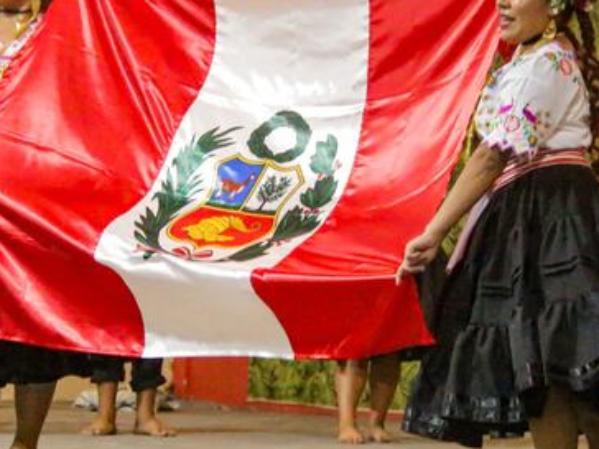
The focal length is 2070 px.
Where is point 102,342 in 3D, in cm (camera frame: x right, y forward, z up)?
(-50, 529, -30)

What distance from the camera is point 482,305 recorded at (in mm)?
4534

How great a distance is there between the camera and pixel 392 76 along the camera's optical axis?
5.68 m

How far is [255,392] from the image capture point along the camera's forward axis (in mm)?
11475

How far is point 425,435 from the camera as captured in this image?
456 centimetres

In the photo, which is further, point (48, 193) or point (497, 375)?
point (48, 193)

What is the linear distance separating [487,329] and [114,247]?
1.28 meters

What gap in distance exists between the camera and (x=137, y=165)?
5.67 m

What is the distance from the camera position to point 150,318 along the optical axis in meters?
5.30

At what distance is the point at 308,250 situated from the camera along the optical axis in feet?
17.3

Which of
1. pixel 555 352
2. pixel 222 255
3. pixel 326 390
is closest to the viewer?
pixel 555 352

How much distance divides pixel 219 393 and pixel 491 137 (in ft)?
23.9

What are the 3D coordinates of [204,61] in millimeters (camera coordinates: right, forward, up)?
(-269, 5874, 462)

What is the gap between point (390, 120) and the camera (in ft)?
18.4

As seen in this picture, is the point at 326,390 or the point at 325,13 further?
the point at 326,390

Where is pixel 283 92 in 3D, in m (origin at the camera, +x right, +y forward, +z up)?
(-0.04, 5.77, 0.37)

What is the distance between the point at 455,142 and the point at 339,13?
63cm

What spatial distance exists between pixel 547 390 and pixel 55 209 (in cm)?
162

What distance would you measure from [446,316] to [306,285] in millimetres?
600

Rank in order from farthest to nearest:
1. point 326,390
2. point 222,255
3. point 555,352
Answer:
point 326,390 > point 222,255 > point 555,352

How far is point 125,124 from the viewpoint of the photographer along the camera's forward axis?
5.77 m

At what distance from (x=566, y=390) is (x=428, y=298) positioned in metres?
3.68

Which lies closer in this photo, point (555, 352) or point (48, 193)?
point (555, 352)
